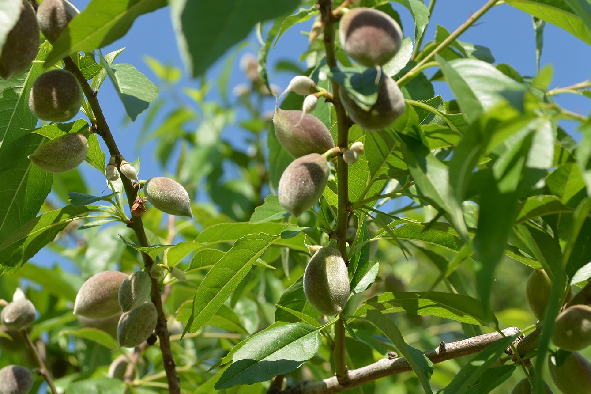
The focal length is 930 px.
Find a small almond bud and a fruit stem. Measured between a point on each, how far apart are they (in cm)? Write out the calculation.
Small almond bud: pixel (61, 153), depth ≈ 39.0 cm
Fruit stem: pixel (342, 171), depth ≈ 37.1 cm
Difference across the image ≈ 11.9 cm
Depth difference = 39.0 − 37.1 = 1.9 cm
Total distance = √(difference across the image² + depth difference²) = √(11.9² + 1.9²) = 12.1 cm
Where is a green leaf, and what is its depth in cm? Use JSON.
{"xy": [428, 306], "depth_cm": 42.2}
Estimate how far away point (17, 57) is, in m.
0.34
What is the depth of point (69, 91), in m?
0.37
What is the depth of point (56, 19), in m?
0.36
